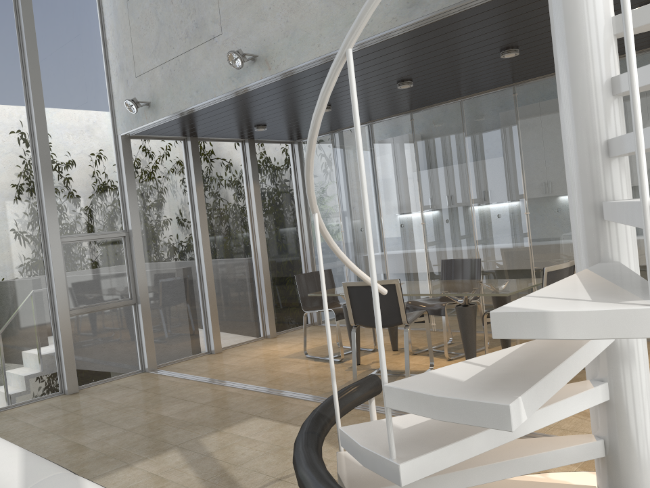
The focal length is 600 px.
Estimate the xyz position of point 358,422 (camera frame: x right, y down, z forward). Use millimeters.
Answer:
(242, 1277, 4300)

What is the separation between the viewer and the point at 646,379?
200 centimetres

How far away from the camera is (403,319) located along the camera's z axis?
5.06 m

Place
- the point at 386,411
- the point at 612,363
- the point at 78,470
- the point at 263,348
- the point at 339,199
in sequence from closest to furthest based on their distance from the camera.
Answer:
the point at 386,411 → the point at 612,363 → the point at 78,470 → the point at 263,348 → the point at 339,199

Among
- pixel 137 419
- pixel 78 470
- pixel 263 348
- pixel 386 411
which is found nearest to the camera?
pixel 386 411

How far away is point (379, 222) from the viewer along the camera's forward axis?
7.83 metres

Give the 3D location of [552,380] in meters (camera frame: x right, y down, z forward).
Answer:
(0.56, 0.34, 1.49)

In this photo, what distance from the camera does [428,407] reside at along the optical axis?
1.42 metres

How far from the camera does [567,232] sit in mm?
6132

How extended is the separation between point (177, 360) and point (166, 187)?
81.6 inches

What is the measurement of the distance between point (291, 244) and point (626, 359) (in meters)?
6.81

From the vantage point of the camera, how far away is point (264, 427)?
4425 millimetres

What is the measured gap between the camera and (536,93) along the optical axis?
244 inches

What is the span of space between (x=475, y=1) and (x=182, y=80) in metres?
3.13

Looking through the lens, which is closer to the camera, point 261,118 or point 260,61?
point 260,61

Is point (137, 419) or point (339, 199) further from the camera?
point (339, 199)

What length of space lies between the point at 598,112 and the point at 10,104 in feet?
19.0

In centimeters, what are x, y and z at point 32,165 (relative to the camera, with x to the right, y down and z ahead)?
(-298, -80, 611)

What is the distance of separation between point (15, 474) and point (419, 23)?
3378 mm

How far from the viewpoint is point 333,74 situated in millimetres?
1597

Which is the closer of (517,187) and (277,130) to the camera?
(517,187)

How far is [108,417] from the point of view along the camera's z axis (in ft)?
16.9

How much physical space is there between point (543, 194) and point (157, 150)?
4.41m
